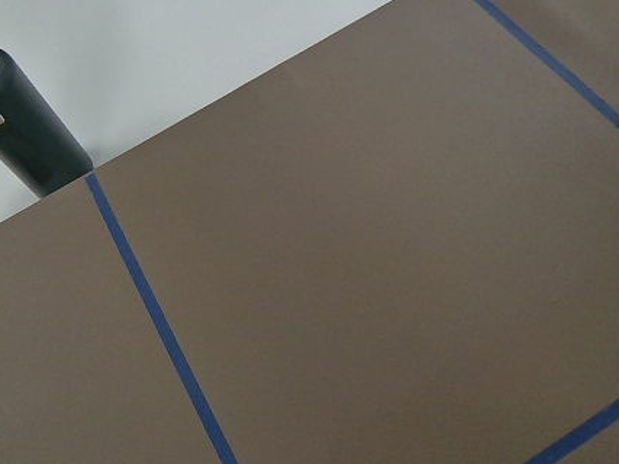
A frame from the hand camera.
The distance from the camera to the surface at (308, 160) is 58 cm.
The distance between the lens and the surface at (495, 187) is 55 cm.
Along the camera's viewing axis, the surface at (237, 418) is 50 cm out.
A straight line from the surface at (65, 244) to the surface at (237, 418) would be 22 cm long.
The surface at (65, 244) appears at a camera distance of 58 cm.
